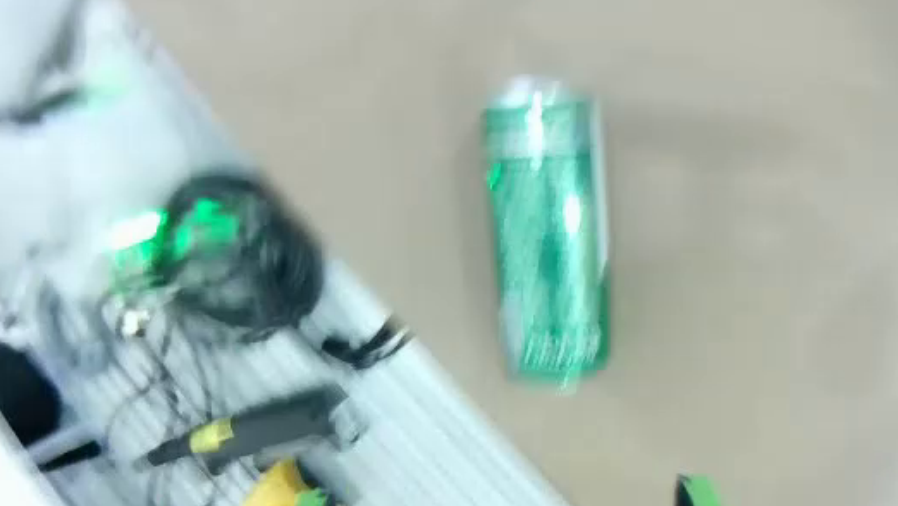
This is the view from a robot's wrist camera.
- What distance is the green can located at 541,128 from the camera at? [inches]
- About 9.6 inches
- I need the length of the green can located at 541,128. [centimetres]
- About 14.0 centimetres
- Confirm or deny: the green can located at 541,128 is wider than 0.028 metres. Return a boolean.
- True
